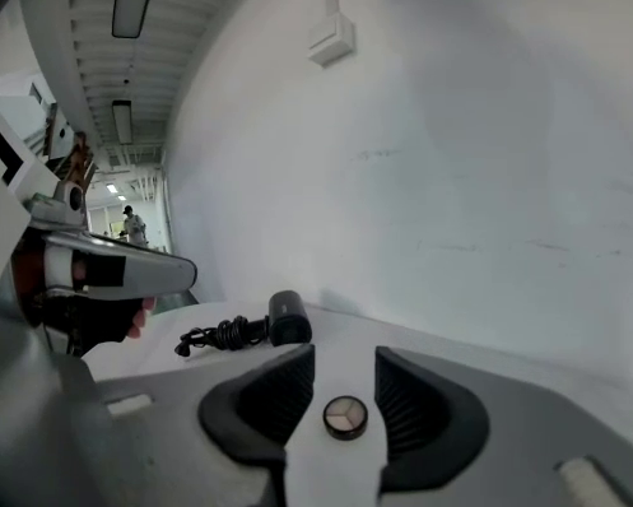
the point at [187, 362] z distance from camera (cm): 29.1
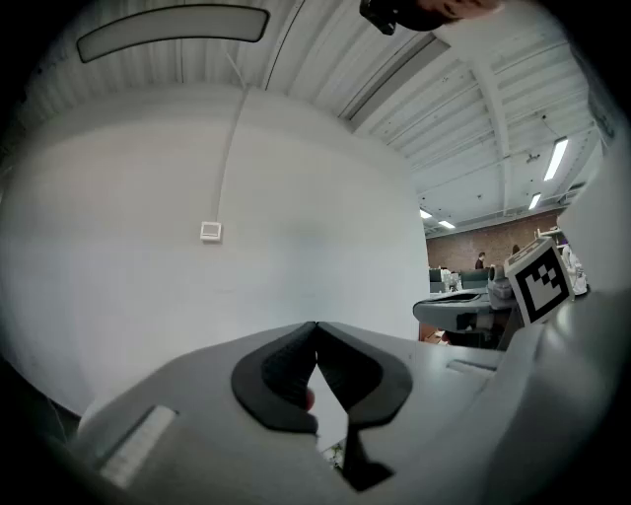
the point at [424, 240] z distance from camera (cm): 146.6
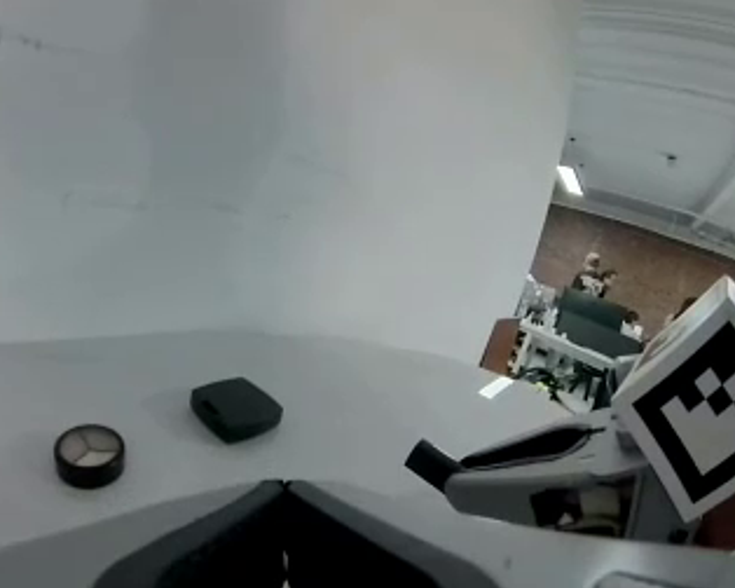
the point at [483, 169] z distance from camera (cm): 96.2
